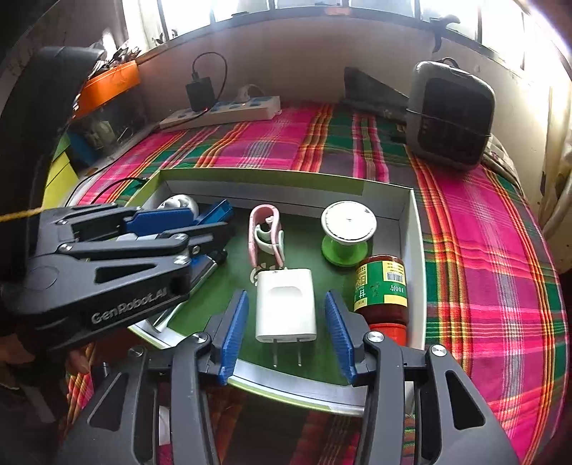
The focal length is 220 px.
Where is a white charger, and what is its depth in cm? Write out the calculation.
Pixel: (285, 293)
Opposite edges: (256, 319), (315, 316)
Apparent size = √((315 - 256)² + (319 - 316)²) = 59 px
Actual size ≈ 3.1 cm
Distance from the camera = focal length · actual size / apparent size = 220 · 3.1 / 59 = 11.6 cm
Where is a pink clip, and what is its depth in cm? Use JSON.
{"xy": [261, 212], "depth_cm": 16.5}
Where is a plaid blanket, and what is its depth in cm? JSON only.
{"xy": [469, 264], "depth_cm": 13.6}
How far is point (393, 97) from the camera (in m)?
0.288
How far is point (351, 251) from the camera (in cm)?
14.3
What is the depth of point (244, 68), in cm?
35.1
